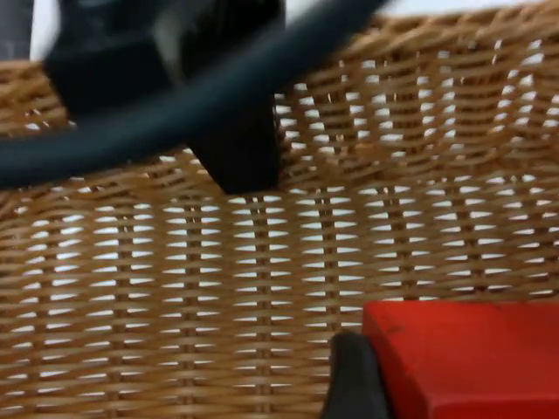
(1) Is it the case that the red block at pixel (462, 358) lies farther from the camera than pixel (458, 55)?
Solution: No.
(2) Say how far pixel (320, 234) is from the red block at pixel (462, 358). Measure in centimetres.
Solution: 11.0 cm.
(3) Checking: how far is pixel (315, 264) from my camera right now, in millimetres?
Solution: 198 mm.
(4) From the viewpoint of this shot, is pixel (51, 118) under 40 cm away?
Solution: Yes.
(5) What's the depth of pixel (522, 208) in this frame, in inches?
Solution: 7.8 in.
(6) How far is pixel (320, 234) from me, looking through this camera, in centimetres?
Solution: 20.2 cm.
